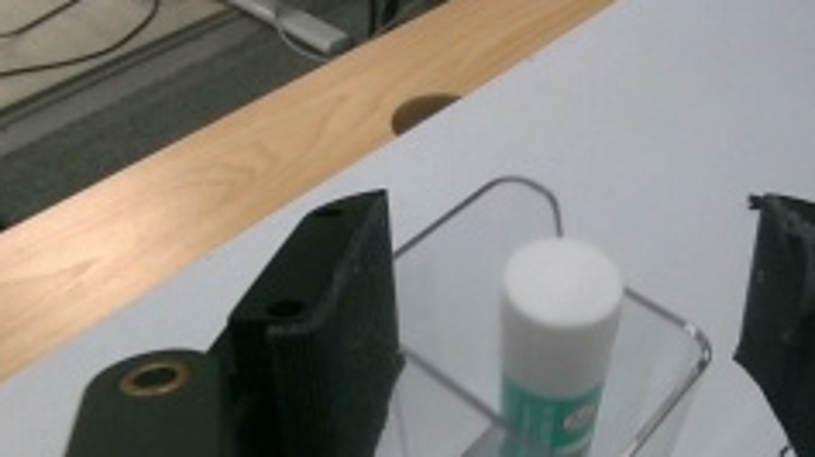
**Question:** please estimate depth for the white ribbed cap at pixel (562, 276)
Give it in mm.
**Answer:** About 157 mm.

**Question:** I'd like to know the width of the white ribbed cap at pixel (562, 276). Give it in mm.
**Answer:** About 23 mm.

**Question:** how big is the white ribbed cap at pixel (562, 276) lengthwise
Give it in mm.
**Answer:** About 33 mm.

